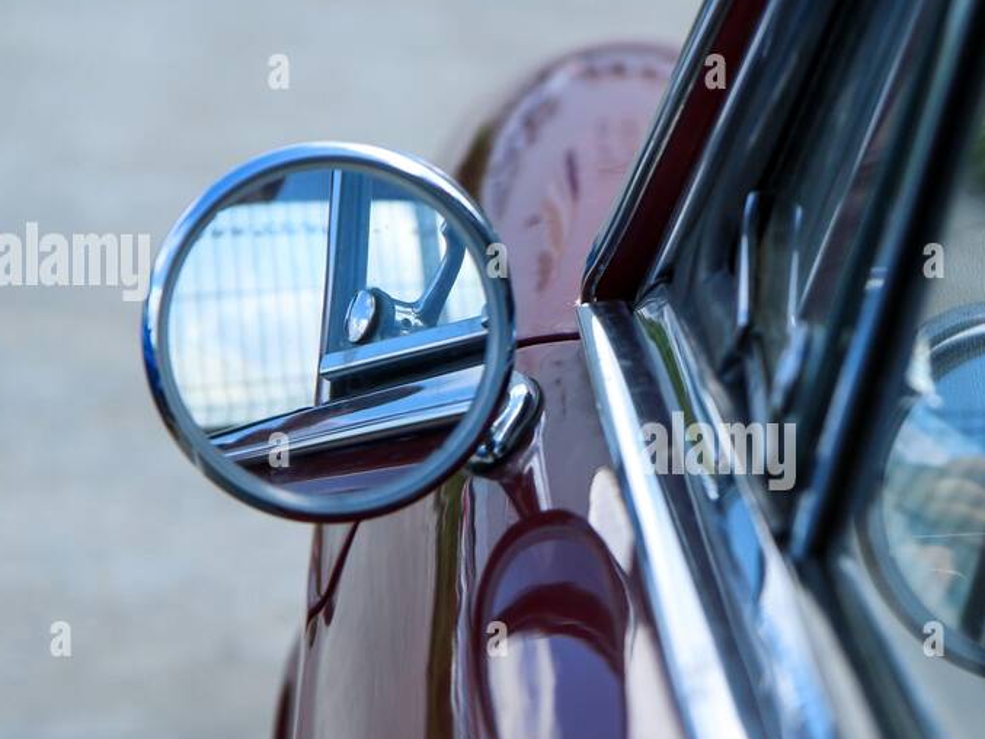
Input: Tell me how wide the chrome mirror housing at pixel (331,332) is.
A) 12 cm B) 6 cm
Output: A
